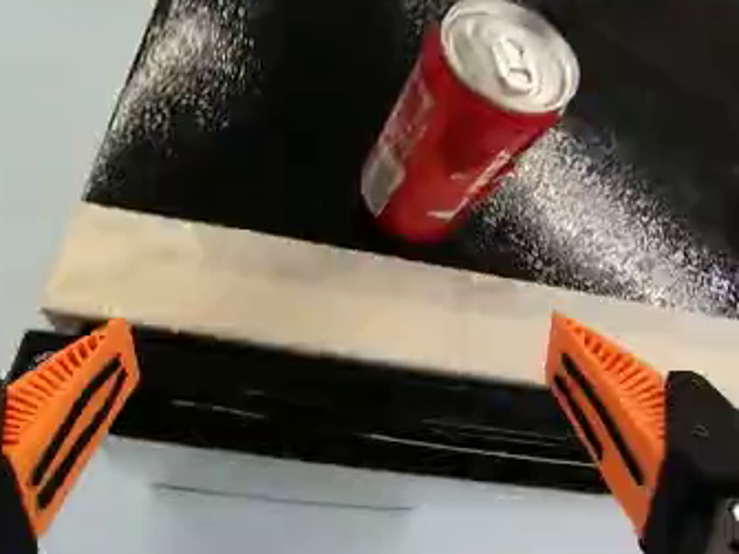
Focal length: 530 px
Input: width of the red can?
a) 9 centimetres
b) 5 centimetres
c) 15 centimetres
d) 25 centimetres
Output: b) 5 centimetres
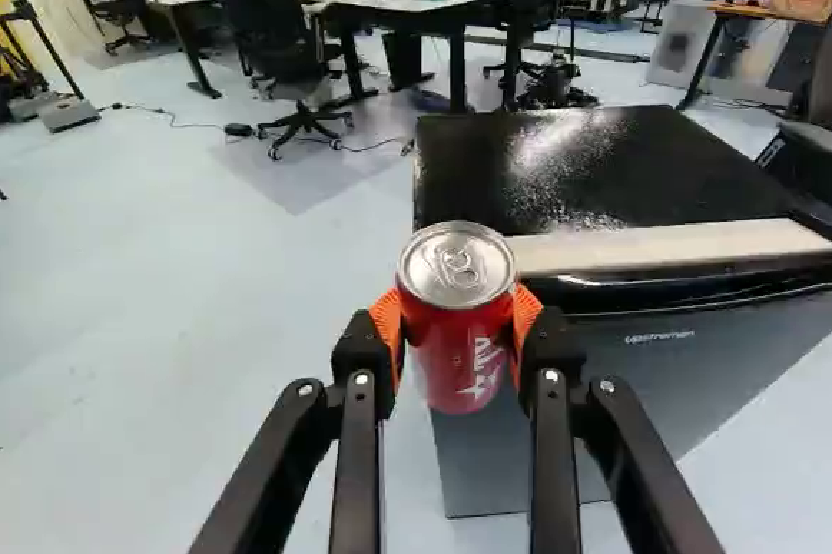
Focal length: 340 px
Input: width of the large red can?
a) 5 centimetres
b) 3 centimetres
c) 2 centimetres
d) 1 centimetre
Output: a) 5 centimetres
